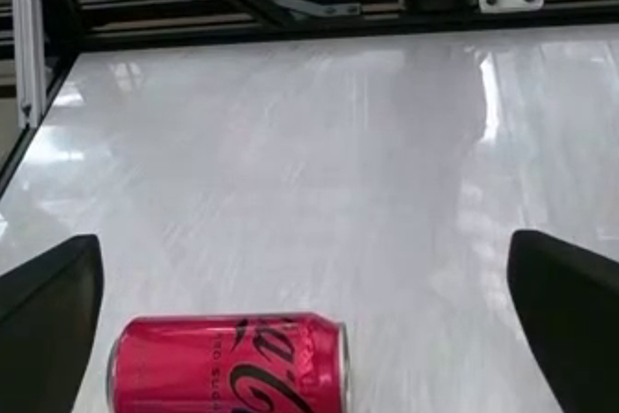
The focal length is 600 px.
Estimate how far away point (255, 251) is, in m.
0.419
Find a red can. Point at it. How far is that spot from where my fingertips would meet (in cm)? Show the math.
Where the fingertips would meet: at (305, 272), depth ≈ 10.9 cm
Red can: at (227, 378), depth ≈ 29.5 cm
Ahead = object depth - fingertip depth = 29.5 - 10.9 = 18.6 cm
Right of the fingertips ≈ -2.0 cm
Down from the fingertips ≈ 8.4 cm
Straight-line distance = √(ahead² + right² + down²) = √(18.6² + (-2.0)² + 8.4²) = 20.5 cm
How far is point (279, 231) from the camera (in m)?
0.426
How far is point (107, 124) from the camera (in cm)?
54.4
